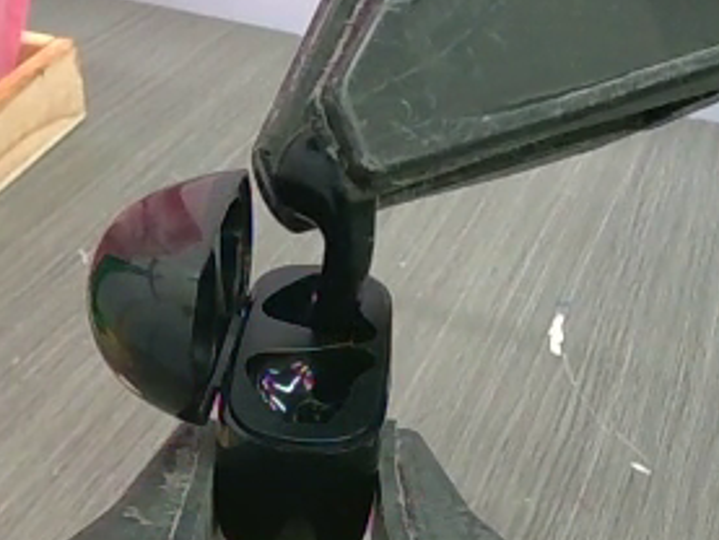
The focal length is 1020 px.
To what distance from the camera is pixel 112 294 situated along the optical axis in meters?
0.12

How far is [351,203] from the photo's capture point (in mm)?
125

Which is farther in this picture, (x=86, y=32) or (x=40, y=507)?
(x=86, y=32)

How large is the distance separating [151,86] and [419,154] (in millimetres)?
620

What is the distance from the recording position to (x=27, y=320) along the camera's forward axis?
485 mm

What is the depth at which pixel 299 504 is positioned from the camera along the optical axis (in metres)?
0.12

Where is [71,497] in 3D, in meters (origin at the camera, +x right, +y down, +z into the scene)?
(-0.114, 0.090, 0.393)

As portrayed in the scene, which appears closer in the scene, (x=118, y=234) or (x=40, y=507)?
(x=118, y=234)

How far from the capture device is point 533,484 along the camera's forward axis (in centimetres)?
41.6

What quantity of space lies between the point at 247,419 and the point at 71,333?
0.38m

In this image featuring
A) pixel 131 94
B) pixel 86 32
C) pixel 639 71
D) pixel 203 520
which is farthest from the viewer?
pixel 86 32

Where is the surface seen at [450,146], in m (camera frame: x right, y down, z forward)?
(0.011, -0.014, 0.122)

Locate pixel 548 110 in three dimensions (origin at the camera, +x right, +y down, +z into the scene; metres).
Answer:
(0.023, -0.020, 0.129)

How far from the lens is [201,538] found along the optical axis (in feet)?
0.35

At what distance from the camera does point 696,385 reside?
18.60 inches

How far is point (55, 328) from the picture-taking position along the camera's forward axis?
0.48m

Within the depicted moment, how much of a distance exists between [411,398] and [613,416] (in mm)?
89

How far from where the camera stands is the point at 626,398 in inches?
18.21

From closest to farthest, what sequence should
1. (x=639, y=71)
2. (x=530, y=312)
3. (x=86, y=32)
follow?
(x=639, y=71) < (x=530, y=312) < (x=86, y=32)

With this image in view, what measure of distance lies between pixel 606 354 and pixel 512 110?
379 millimetres

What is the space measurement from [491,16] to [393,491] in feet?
0.20

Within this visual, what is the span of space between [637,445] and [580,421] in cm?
2.6

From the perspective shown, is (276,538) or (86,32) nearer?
(276,538)
